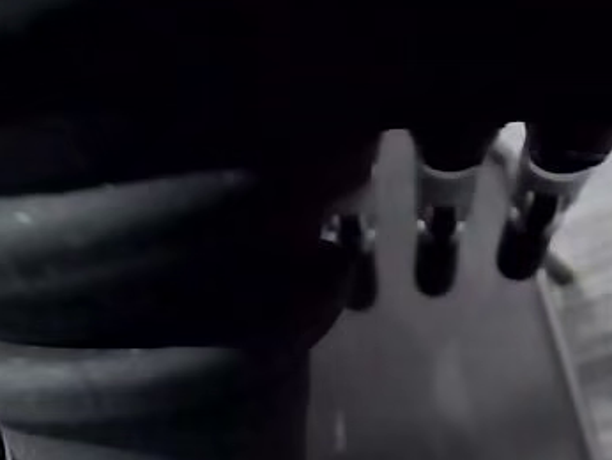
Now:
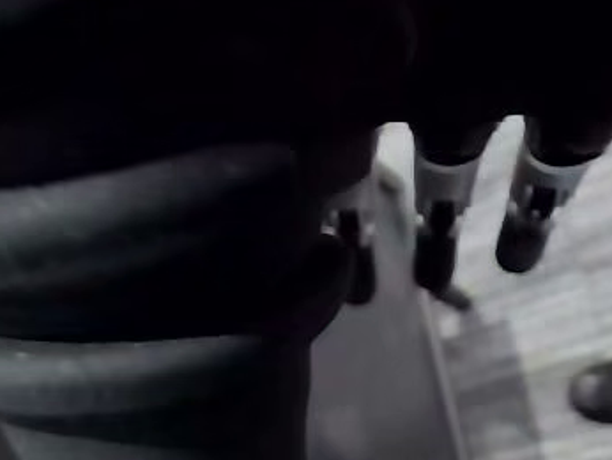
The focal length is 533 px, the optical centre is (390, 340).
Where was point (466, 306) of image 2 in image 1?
[567, 281]
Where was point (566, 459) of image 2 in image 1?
out of view
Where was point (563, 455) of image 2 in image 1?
out of view
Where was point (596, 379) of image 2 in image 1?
out of view
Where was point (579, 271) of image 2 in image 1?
out of view
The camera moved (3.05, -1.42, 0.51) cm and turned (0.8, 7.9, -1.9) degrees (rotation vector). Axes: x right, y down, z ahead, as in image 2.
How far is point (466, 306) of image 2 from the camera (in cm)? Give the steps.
Match in image 1: (567, 281)
Lens distortion: small
Without the rotation = (567, 281) rotated by (-0.8, -7.9, 1.9) degrees = (490, 295)
Disparity in x = 490 − 466 = 24 px
Pixels from centre = 490 − 390 = 100 px
Depth = (focal length × move right − pixels from centre × move ahead) ÷ disparity = (533 × 3.05 − 100 × 0.51) ÷ 24 = (1625.65 − 51) ÷ 24 = 1574.65 ÷ 24 = 65.6 cm
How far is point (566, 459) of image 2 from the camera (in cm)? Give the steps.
Match in image 1: out of view, so can't triangulate
Depth ≈ 58.1 cm
